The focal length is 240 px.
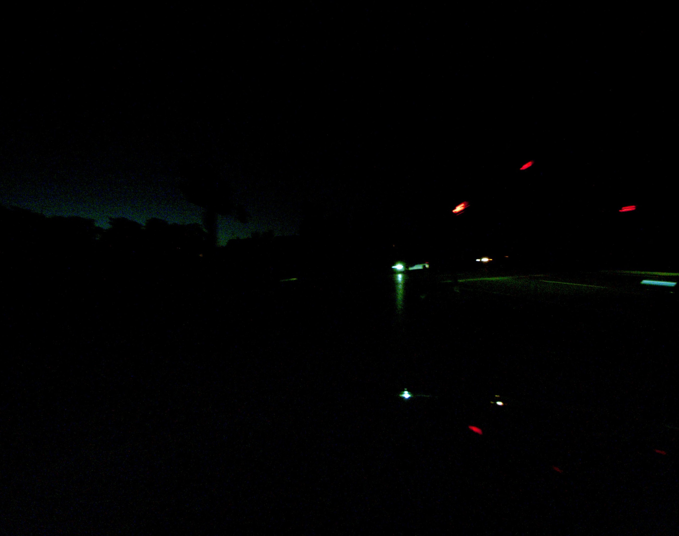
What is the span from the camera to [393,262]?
40.4 metres

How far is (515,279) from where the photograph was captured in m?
14.4

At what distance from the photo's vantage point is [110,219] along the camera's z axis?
37.5 m

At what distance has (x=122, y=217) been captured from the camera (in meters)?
40.4

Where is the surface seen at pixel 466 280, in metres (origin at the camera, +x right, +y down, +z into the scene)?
(7.91, 0.64, 15.05)

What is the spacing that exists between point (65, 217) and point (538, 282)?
208 feet

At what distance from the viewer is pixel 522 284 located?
12.2 meters

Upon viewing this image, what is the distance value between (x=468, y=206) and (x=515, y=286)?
4199 cm

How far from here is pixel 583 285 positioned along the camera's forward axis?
428 inches

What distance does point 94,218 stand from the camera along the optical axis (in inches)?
1624

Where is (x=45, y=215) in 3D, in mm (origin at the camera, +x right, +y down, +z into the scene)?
(-50366, -9398, 40616)

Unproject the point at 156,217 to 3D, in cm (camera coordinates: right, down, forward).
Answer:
(-4889, -1410, 6324)

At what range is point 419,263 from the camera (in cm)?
2682

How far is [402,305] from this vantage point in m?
8.83
